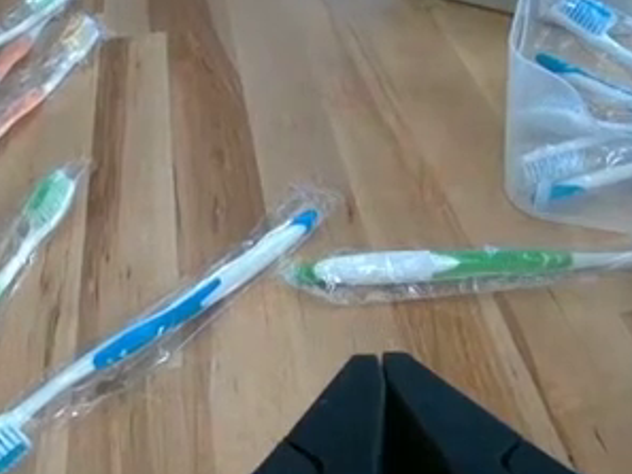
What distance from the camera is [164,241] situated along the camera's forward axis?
326 mm

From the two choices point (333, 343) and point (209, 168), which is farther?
point (209, 168)

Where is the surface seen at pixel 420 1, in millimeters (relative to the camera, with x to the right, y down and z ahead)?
(72, -163, 482)

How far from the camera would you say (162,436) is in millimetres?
253

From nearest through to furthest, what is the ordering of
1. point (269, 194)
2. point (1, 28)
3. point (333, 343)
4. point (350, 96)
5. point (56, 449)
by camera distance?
point (56, 449)
point (333, 343)
point (269, 194)
point (350, 96)
point (1, 28)

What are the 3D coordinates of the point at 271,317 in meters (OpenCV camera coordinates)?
(-0.019, 0.034, 0.290)

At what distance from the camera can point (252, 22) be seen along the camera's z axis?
47.4 centimetres

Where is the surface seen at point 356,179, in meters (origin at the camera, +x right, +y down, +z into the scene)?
(0.020, -0.029, 0.350)

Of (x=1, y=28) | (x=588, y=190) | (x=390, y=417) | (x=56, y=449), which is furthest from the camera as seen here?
(x=1, y=28)

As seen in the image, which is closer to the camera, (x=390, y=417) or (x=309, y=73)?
(x=390, y=417)

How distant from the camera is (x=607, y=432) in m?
0.24

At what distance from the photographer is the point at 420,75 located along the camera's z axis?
16.32 inches

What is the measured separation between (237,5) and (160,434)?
1.103 feet

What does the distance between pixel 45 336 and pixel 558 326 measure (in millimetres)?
211

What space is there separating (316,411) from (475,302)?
0.712 ft

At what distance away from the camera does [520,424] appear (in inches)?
9.76

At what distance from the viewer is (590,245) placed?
1.005 feet

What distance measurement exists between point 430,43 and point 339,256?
0.631ft

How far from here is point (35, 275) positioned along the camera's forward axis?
1.034 ft

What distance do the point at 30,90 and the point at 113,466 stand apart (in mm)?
262

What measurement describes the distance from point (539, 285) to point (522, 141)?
0.261ft

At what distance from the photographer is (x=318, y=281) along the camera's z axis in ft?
0.98

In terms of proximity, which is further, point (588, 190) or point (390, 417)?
point (588, 190)
